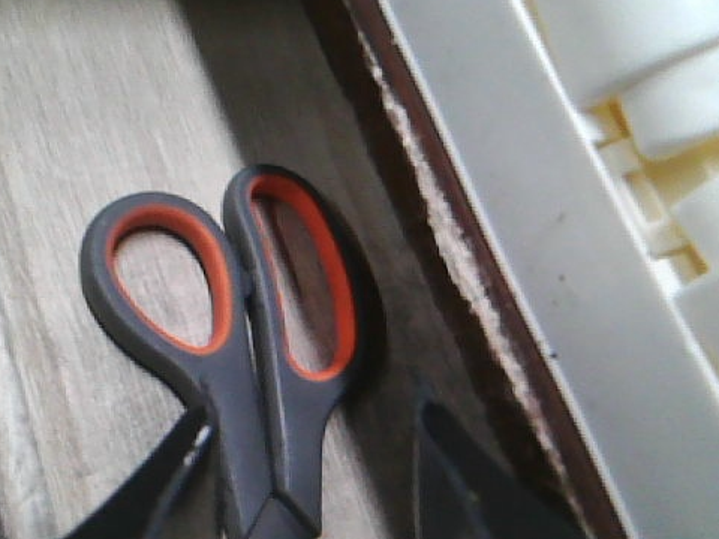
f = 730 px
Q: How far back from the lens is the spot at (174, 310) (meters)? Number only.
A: 0.197
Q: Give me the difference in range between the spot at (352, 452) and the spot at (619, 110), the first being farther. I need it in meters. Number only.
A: 0.081
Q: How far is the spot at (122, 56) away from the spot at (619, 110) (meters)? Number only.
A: 0.157
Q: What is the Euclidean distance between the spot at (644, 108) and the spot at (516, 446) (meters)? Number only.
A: 0.064
